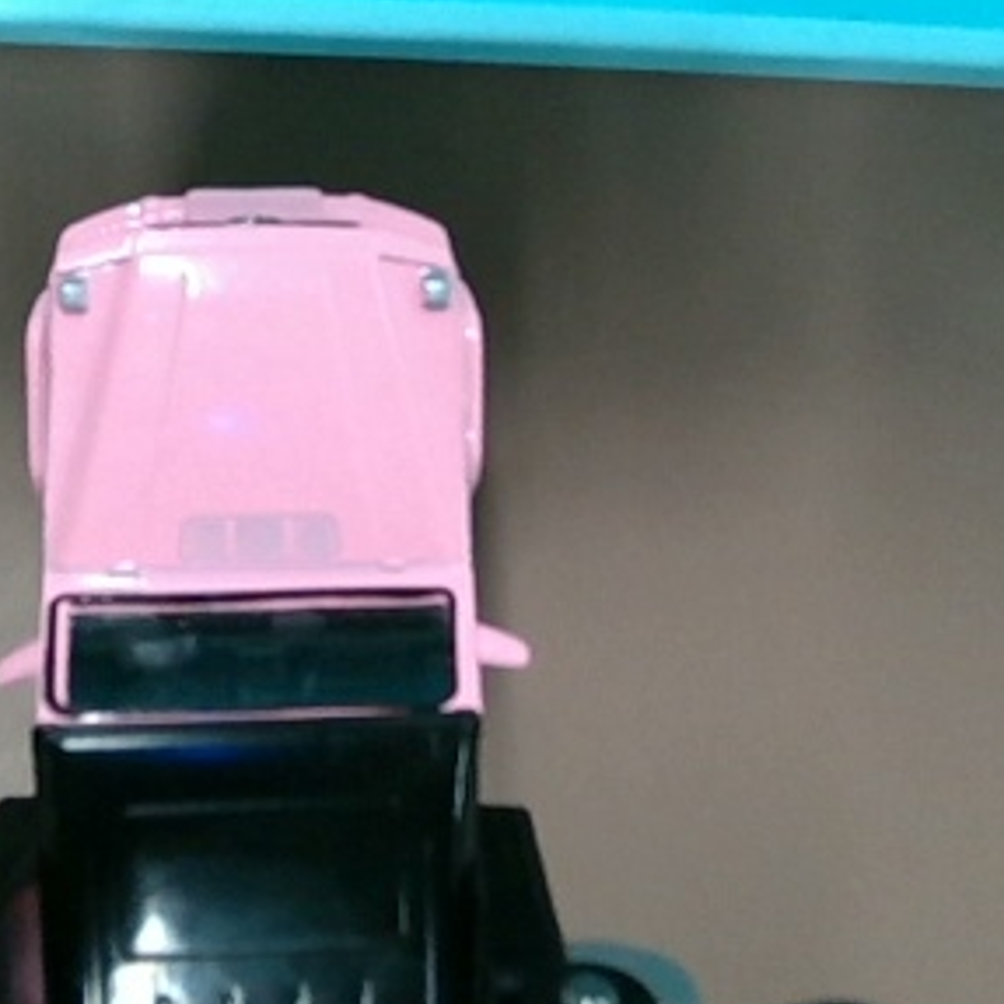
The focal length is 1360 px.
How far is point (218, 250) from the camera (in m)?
0.147
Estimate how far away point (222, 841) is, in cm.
13.5
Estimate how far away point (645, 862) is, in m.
0.264
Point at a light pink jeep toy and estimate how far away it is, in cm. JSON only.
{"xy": [253, 358], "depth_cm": 14.5}
